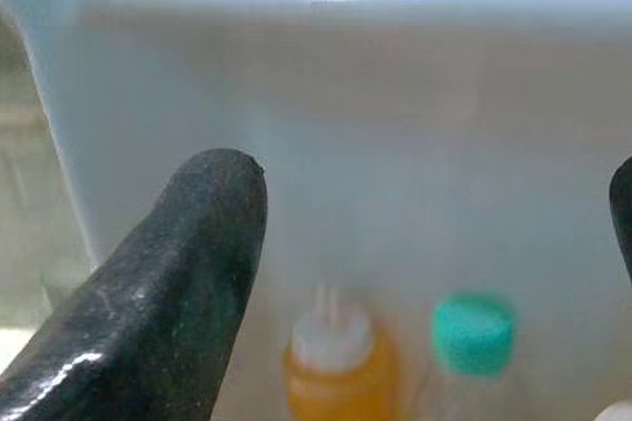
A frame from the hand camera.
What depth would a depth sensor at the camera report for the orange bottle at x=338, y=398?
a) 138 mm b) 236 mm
b) 236 mm
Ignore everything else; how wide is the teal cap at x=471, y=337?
26 mm
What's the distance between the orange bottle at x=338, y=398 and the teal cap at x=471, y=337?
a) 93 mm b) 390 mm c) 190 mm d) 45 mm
a) 93 mm
